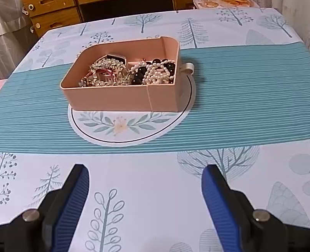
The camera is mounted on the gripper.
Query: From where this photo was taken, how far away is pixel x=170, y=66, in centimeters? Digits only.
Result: 37.5
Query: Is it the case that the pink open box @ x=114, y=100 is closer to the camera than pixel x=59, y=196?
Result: No
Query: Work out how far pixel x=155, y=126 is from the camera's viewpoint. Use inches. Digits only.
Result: 12.4
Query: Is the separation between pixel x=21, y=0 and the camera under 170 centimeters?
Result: Yes
